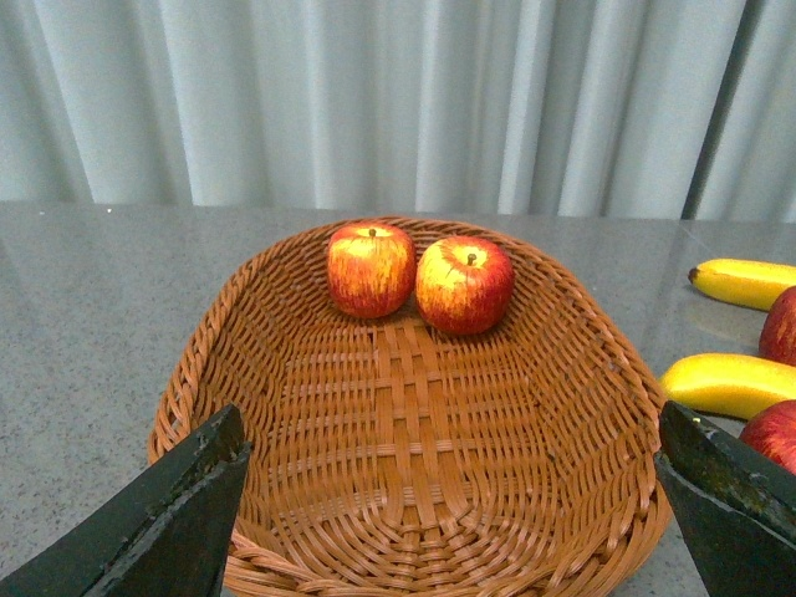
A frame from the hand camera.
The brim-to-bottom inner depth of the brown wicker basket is 0.055 m.
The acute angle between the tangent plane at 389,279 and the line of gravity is 13°.
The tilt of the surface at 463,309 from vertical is 6°.
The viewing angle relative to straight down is 61°.
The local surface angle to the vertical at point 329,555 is 86°.
